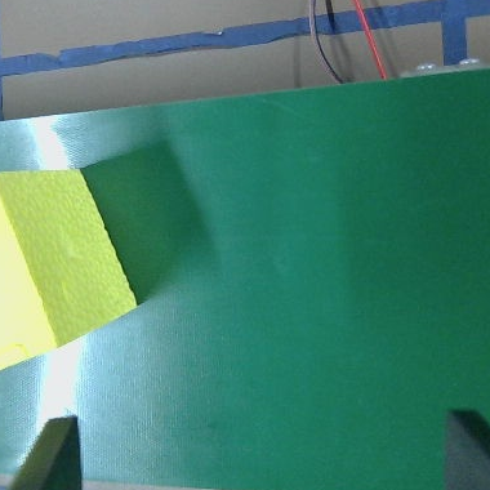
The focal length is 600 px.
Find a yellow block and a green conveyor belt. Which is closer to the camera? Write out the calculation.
Yellow block: pixel (3, 271), depth ≈ 18.0 cm
Green conveyor belt: pixel (359, 261), depth ≈ 21.1 cm
Compare the depths: 18.0 < 21.1
Closer: yellow block
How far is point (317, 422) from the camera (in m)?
0.216
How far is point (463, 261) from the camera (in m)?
0.202
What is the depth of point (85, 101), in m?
0.315
